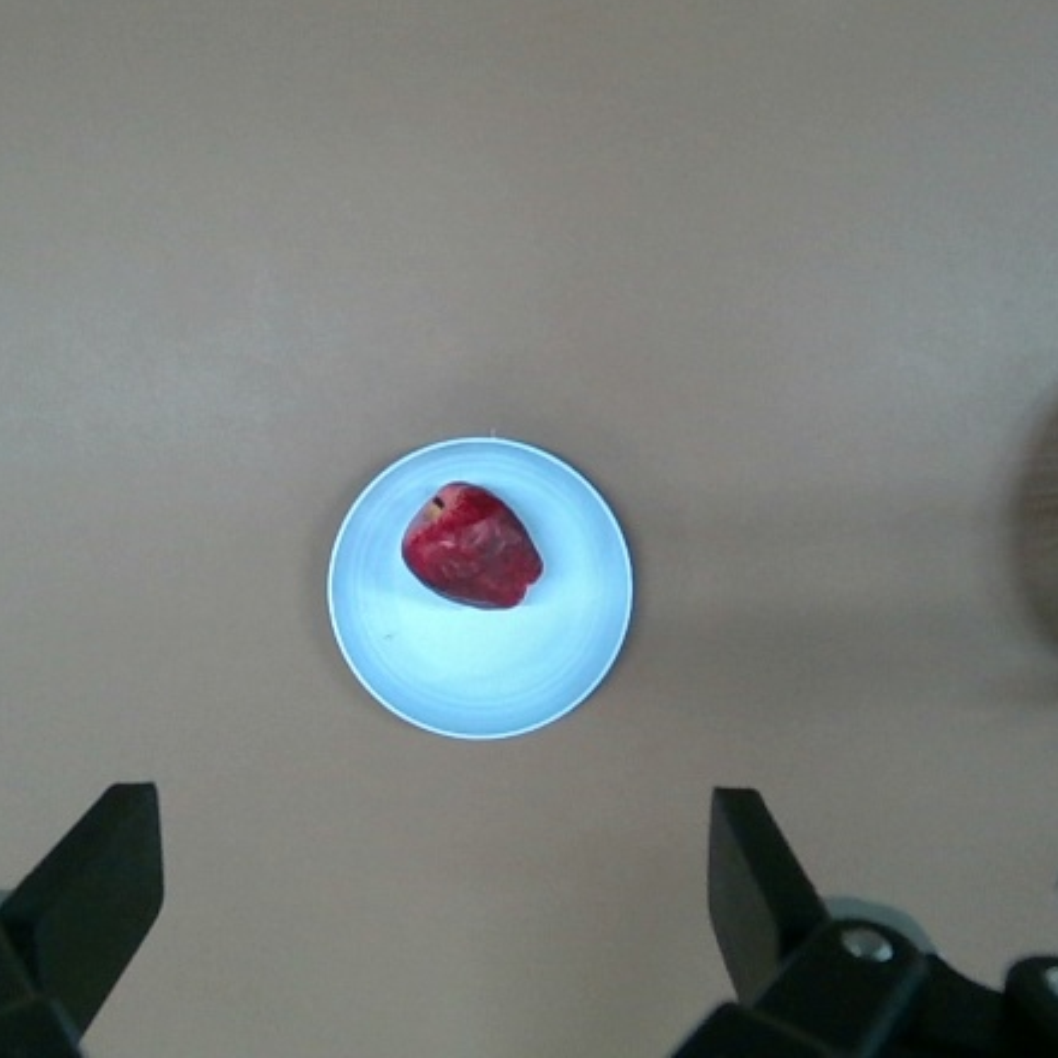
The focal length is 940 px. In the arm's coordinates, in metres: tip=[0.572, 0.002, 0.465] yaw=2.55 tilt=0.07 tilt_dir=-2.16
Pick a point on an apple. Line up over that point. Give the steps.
Apple: pixel (467, 547)
Going straight down, the gripper lands at: (478, 579)
Offset right in the image ≈ -0.006 m
Offset up in the image ≈ 0.020 m
Image right, in the arm's axes = (cos(yaw), sin(yaw)) = (cos(2.55), sin(2.55)) = (-0.830, 0.558)
Image up, in the arm's axes = (-sin(yaw), cos(yaw)) = (-0.558, -0.830)
Move = offset right × image right + offset up × image up = -0.006 × (-0.830, 0.558) + 0.020 × (-0.558, -0.830) = (-0.006, -0.020) m
Target = tip + move = (0.572, 0.002) + (-0.006, -0.020) = (0.566, -0.018) m
Length of the move = √((-0.006)² + (-0.020)²) = 0.021 m
Already lined up (within 0.02 m)? 0.021 ≥ 0.02, so no
